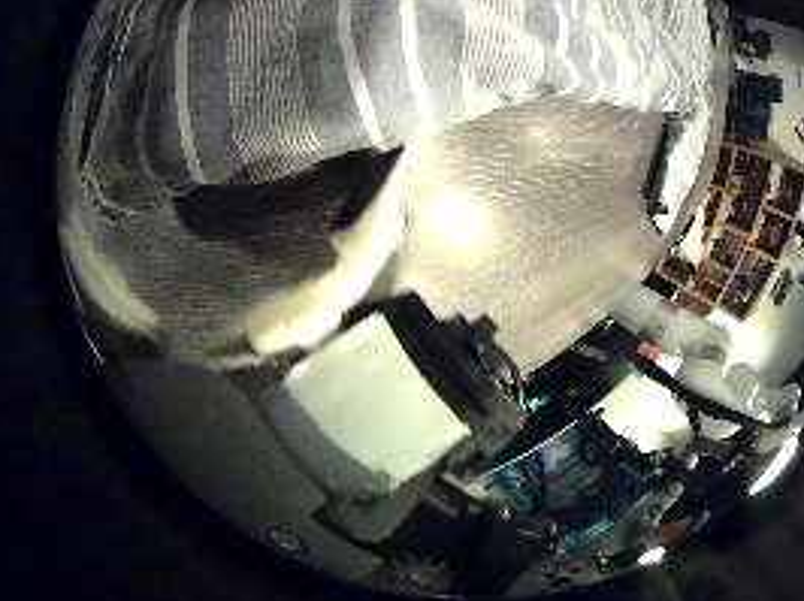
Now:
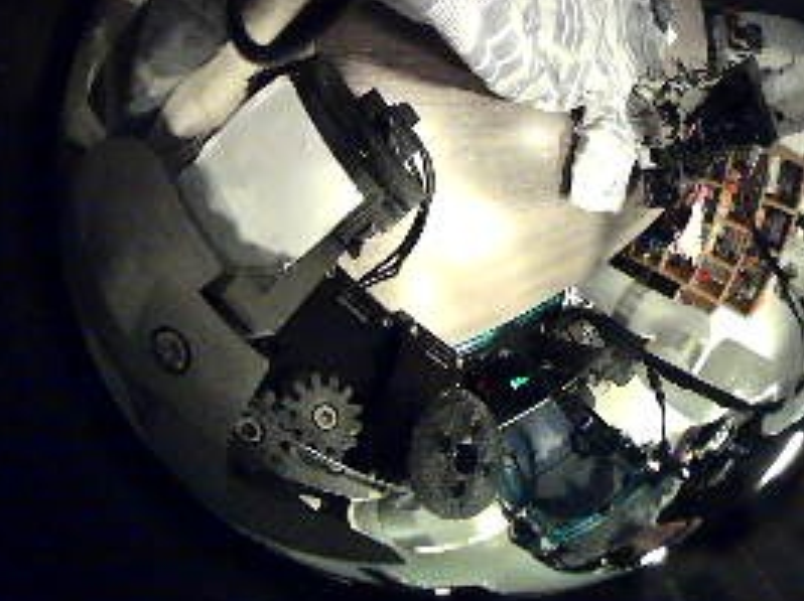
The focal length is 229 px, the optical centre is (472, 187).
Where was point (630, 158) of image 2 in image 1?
[690, 171]
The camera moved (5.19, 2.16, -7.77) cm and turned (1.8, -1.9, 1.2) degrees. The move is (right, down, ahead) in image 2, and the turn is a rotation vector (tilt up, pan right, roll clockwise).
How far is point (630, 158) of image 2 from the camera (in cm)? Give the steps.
Same point in image 1: (690, 171)
Lens distortion: too large to triangulate
Depth by eye ≈ 27.7 cm
